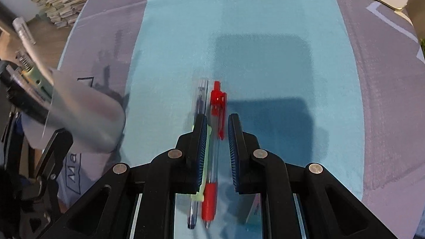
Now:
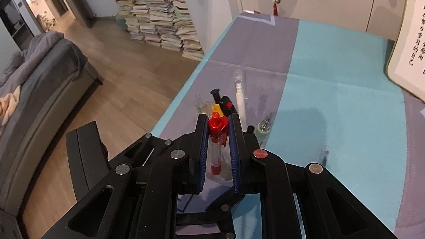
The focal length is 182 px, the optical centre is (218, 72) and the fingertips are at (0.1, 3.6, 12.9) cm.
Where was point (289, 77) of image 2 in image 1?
[151, 2]
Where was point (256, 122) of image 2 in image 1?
[111, 64]
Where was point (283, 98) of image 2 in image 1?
[142, 29]
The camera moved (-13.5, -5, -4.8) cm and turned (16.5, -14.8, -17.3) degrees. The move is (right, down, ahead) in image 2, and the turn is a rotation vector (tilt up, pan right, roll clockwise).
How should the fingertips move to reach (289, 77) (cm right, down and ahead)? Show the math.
Match in image 1: (151, 2)
Lens distortion: too large to triangulate
Depth ≈ 30.8 cm
Right of the camera ≈ 12.7 cm
Down from the camera ≈ 1.0 cm
Offset = (right, down, depth) − fingertips = (12.7, 1.0, 30.8) − (0.1, 3.6, 12.9) = (12.6, -2.6, 17.9) cm
Is that point where the fingertips would close? no
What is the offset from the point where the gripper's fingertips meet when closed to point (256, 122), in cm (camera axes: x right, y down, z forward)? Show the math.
Match in image 1: (111, 64)
Lens distortion: too large to triangulate
Depth ≈ 26.8 cm
Right of the camera ≈ 5.8 cm
Down from the camera ≈ 7.7 cm
Offset = (right, down, depth) − fingertips = (5.8, 7.7, 26.8) − (0.1, 3.6, 12.9) = (5.7, 4.1, 13.9) cm
Is that point where the fingertips would close? no
